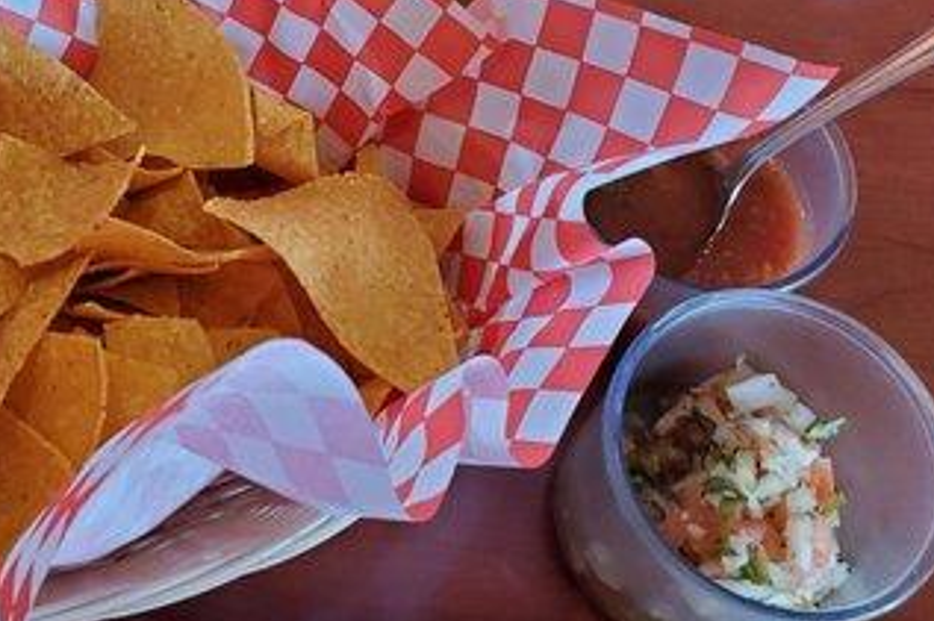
So how far away from us is the bowl of red salsa seen at <755, 228> in this picture? In inches, please. Digits only.
22.1
